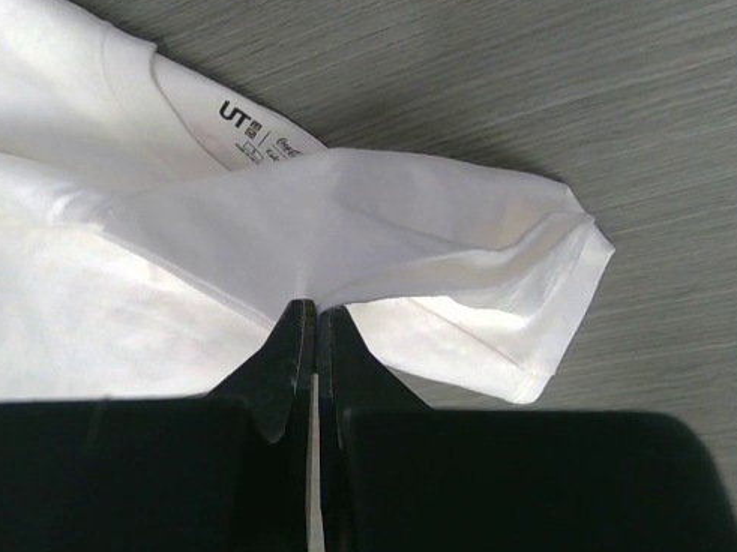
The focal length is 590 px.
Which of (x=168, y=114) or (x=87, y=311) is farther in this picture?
(x=87, y=311)

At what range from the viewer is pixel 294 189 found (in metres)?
0.225

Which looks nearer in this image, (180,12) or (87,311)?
(180,12)

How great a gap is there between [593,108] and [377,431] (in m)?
0.249

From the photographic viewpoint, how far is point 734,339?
0.288 m

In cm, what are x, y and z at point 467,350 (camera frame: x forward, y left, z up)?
(28.9, -4.7, -3.5)

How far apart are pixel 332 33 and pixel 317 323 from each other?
173 millimetres

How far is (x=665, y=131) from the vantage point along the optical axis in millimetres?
251

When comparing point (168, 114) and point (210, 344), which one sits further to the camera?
point (210, 344)

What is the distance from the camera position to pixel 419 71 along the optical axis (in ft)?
0.836

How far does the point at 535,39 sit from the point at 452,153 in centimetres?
5.9

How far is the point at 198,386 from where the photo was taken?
0.339 metres

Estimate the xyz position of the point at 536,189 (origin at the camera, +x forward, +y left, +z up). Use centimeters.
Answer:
(25.6, -7.2, 3.7)

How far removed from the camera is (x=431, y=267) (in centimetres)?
22.6

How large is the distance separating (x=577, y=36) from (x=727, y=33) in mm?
55

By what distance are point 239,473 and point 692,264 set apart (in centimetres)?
28.2

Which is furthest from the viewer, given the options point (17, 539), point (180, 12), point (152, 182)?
point (152, 182)

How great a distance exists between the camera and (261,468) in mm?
47

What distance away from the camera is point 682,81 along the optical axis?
242 mm

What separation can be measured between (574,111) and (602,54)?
0.025 meters

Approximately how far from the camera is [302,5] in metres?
0.249

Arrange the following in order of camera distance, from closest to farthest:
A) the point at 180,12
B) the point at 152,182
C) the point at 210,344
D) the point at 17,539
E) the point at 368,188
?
the point at 17,539, the point at 368,188, the point at 180,12, the point at 152,182, the point at 210,344

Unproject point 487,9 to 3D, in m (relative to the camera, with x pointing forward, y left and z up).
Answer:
(0.240, -0.049, 0.110)
